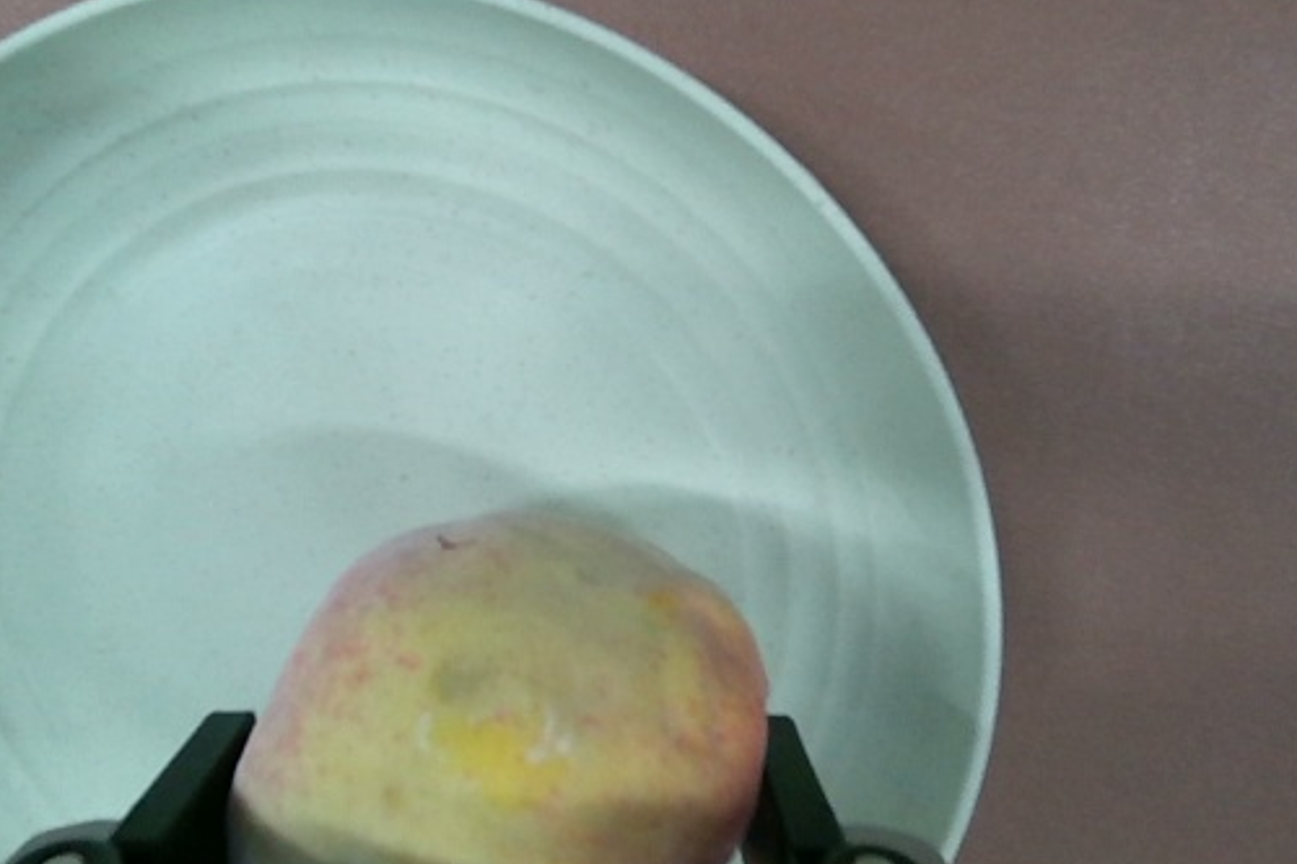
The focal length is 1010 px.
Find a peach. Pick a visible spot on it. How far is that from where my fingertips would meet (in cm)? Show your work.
Where the fingertips would meet: pixel (506, 753), depth ≈ 16.4 cm
Peach: pixel (499, 774), depth ≈ 12.2 cm
Forward = object depth − fingertip depth = 12.2 − 16.4 = -4.2 cm
Right of the fingertips ≈ 0.2 cm
Down from the fingertips ≈ -1.3 cm
Total distance = √(forward² + right² + down²) = √((-4.2)² + 0.2² + (-1.3)²) = 4.4 cm
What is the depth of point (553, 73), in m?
0.165
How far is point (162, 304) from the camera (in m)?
0.192
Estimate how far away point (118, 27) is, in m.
0.165
